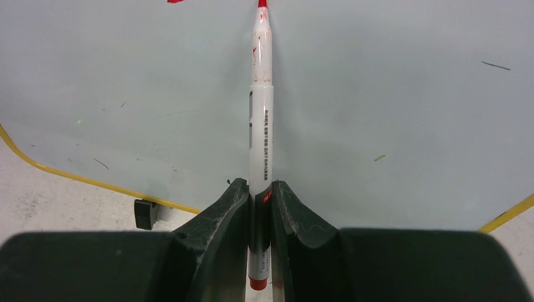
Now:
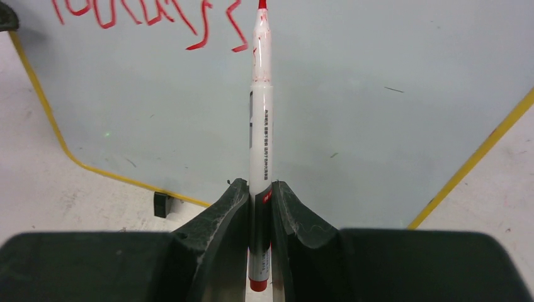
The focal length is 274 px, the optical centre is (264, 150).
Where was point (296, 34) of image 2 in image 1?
out of view
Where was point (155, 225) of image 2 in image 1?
hidden
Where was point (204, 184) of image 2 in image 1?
[198, 189]
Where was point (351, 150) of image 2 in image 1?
[400, 151]
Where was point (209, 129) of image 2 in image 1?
[204, 123]
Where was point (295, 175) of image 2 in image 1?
[318, 180]
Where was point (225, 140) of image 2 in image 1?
[226, 137]
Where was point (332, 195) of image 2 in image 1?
[364, 204]
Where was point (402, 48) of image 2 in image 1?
out of view
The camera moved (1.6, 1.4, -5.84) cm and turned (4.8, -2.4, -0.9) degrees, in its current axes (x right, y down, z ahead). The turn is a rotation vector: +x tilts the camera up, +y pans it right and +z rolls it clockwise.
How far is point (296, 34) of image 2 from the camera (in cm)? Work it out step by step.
Same point in image 1: out of view, so can't triangulate
Estimated depth ~ 16.0 cm
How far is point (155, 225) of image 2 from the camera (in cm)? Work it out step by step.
Same point in image 1: hidden, so can't triangulate
Estimated depth ~ 30.5 cm
